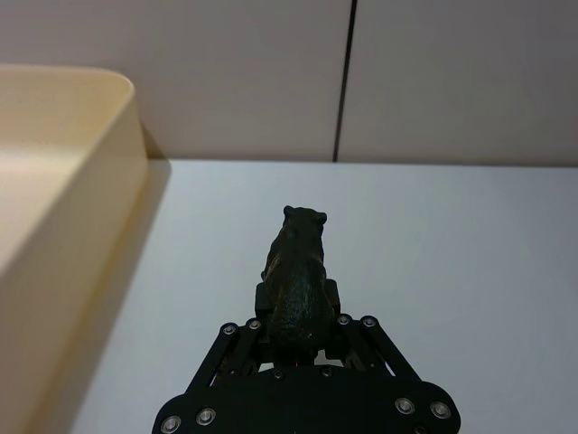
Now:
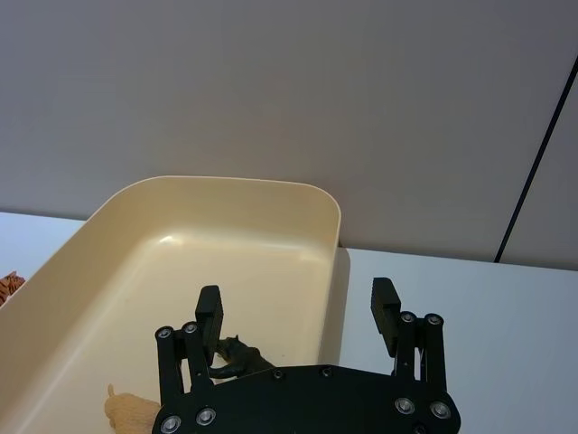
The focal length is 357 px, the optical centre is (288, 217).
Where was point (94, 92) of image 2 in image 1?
out of view
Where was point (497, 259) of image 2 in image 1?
[334, 159]
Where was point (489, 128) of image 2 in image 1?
out of view
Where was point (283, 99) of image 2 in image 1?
out of view
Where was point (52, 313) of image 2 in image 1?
out of view
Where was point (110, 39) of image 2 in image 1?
out of view
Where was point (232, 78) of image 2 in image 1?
out of view
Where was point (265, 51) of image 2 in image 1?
out of view
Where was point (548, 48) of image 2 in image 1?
out of view
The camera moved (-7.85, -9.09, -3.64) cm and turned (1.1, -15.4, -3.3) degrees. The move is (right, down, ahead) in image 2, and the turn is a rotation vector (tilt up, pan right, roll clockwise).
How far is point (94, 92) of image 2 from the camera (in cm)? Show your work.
Match in image 1: out of view, so can't triangulate
Depth by eye ~ 33.5 cm
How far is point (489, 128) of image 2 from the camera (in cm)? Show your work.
Match in image 1: out of view, so can't triangulate
Depth by eye ~ 27.2 cm
